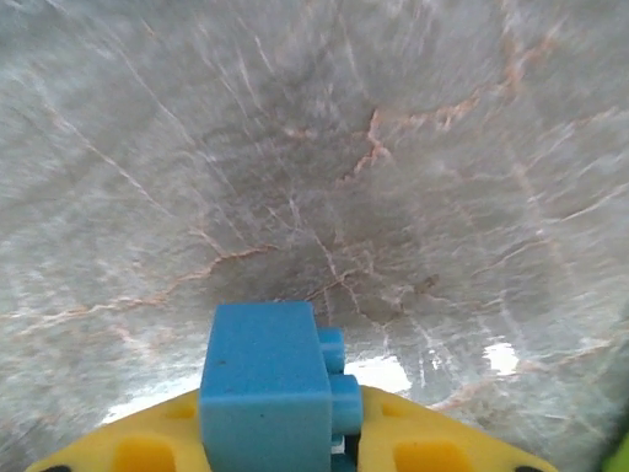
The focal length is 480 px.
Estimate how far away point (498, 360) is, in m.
0.11
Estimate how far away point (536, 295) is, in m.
0.11
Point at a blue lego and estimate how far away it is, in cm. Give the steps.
Pixel: (275, 396)
Edge pixels: (199, 416), (361, 416)
Apparent size = 361 - 199 = 162 px
Actual size ≈ 2.5 cm
Distance = focal length × actual size / apparent size = 480 × 2.5 / 162 = 7.4 cm
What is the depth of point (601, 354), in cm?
11.3
